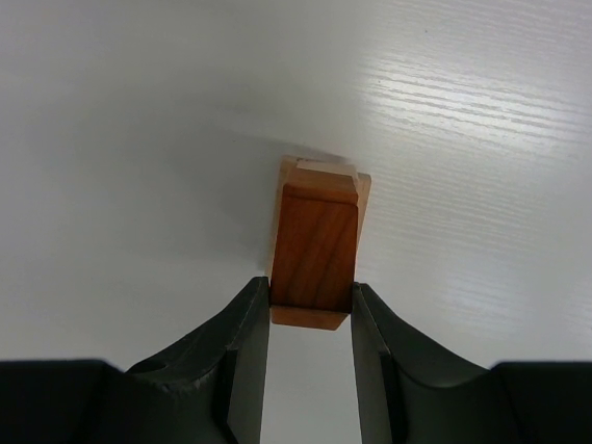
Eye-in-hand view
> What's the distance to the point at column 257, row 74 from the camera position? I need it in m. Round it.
Roughly 0.22 meters.
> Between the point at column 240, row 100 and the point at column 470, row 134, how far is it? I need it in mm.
Straight line: 124 millimeters.
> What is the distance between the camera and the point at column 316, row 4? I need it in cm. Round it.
I'd say 20 centimeters.
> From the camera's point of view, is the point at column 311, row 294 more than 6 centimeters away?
Yes.
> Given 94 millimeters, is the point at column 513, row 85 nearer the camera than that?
No.
